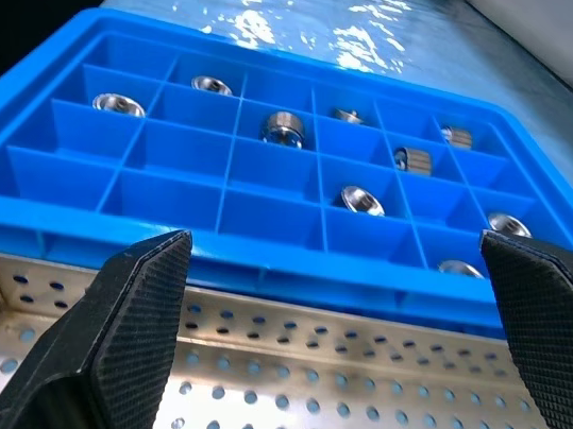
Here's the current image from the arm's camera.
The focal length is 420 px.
Operator: farther from camera: the point at <433, 184> or the point at <501, 123>?
Robot: Looks like the point at <501, 123>.
Operator: How do the point at <381, 328> and the point at <138, 160> compare, which is closer to the camera?
Robot: Pretty sure it's the point at <381, 328>.
Operator: From the viewpoint of this shot, is the point at <435, 295> under 11 cm away?
Robot: No
Operator: Estimate the camera's range to the point at <183, 409>.
Robot: About 17 cm from the camera.
Operator: distance camera the point at <246, 393>
Robot: The depth is 18 cm.
